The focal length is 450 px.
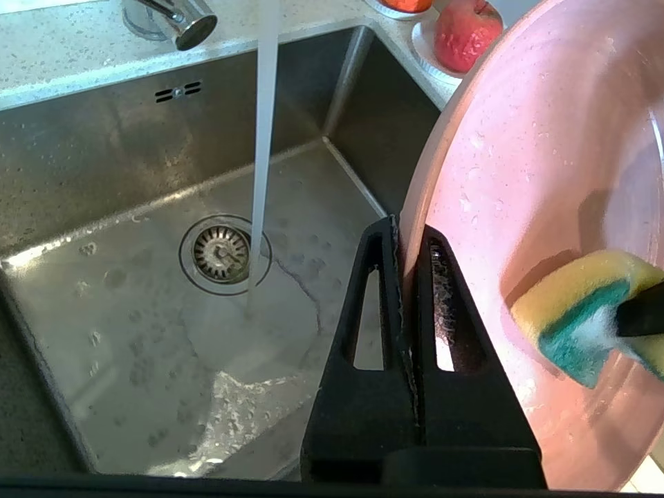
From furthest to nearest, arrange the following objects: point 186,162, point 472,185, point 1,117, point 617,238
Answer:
point 186,162
point 1,117
point 617,238
point 472,185

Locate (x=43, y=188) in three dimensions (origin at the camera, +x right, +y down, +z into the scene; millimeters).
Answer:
(-293, -62, 469)

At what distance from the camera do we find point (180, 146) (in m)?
0.537

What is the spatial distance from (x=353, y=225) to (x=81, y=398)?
38.8cm

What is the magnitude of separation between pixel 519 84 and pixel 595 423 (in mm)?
163

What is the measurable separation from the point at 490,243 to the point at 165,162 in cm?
46.0

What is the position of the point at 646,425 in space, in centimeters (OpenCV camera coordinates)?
(14.7, 8.3, 19.8)

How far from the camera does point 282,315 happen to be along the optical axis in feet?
1.818

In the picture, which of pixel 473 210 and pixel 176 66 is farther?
pixel 176 66

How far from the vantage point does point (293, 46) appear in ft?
1.692

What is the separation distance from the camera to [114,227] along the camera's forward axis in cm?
55.5

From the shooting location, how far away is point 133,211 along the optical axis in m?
0.568

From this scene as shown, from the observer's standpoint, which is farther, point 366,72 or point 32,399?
point 366,72

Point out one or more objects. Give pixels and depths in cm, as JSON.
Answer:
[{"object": "drain", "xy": [221, 252], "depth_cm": 57.2}, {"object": "sink", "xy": [118, 173], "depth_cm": 51.2}]

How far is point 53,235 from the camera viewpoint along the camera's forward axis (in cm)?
52.6

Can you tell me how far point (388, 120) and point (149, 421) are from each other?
17.46 inches

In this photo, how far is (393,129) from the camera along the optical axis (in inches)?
22.59

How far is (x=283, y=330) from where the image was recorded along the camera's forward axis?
0.547 meters
